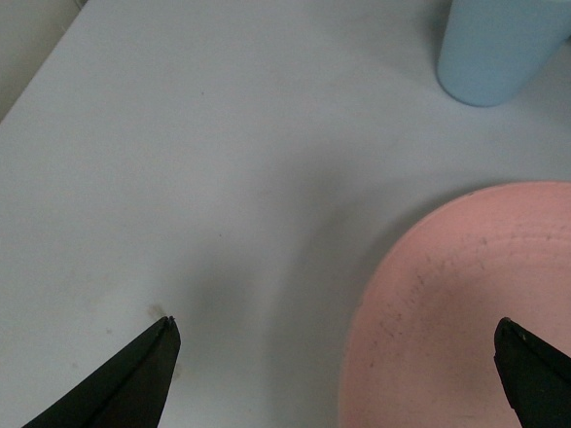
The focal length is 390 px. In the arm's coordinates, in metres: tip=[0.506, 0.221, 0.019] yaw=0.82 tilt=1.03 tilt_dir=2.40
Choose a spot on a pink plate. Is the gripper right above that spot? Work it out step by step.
Pink plate: at (514, 250)
Where the gripper would land: (308, 382)
Gap right in the picture ≈ 0.110 m
Gap up in the picture ≈ 0.067 m
Picture right, in the arm's axes = (cos(yaw), sin(yaw)) = (cos(0.82), sin(0.82)) = (0.682, 0.731)
Picture up, in the arm's axes = (-sin(yaw), cos(yaw)) = (-0.731, 0.682)
Move = gap right × picture right + gap up × picture up = 0.110 × (0.682, 0.731) + 0.067 × (-0.731, 0.682) = (0.026, 0.126) m
New position = tip + move = (0.506, 0.221) + (0.026, 0.126) = (0.532, 0.347) m
Length of the move = √(0.026² + 0.126²) = 0.129 m
Lined up (within 0.02 m)? 0.129 ≥ 0.02, so no
